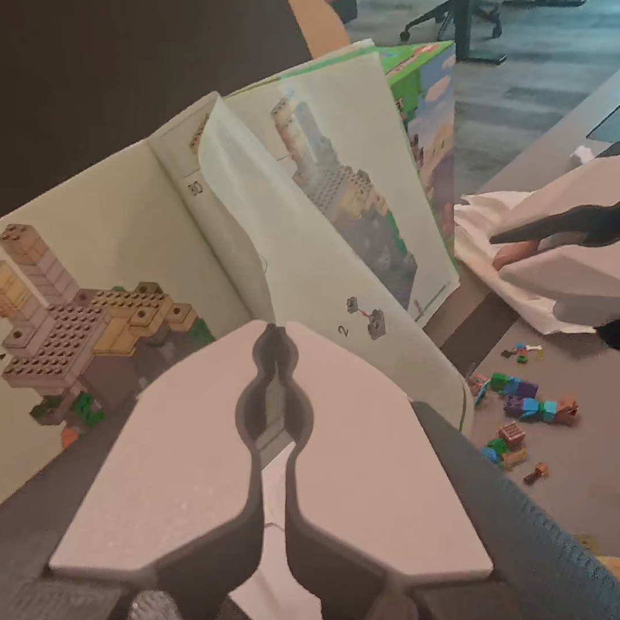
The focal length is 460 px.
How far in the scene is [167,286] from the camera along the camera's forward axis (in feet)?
0.784

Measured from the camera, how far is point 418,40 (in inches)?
140.72

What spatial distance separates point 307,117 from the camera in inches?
11.39

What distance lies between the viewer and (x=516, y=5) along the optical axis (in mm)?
3754

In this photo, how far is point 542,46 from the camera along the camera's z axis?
3117mm

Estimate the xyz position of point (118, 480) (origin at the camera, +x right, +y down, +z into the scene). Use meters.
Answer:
(-0.032, 0.029, 0.071)

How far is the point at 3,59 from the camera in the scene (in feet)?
0.675

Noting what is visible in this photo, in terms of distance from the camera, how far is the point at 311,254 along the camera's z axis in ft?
0.550

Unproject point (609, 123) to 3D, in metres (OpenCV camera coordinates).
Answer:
(0.515, -0.315, 0.885)

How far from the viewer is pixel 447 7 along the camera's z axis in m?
3.478

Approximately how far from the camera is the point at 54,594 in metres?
0.054

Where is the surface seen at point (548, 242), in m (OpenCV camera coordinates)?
(0.102, -0.027, 0.212)
